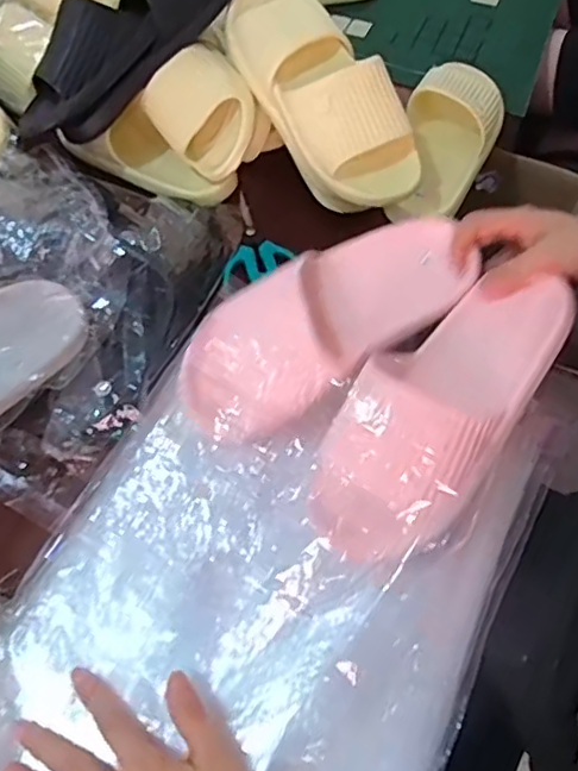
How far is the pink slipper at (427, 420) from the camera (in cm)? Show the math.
Edges: (538, 280), (366, 563)
True span across the line of sight ~ 23.9 cm
Span in pixels = sqrt((538 - 366)**2 + (563 - 280)**2) = 331 px
Focal length ~ 670 px
Distance from the camera = focal length * true span / span in pixels = 670 * 23.9 / 331 = 48.4 cm
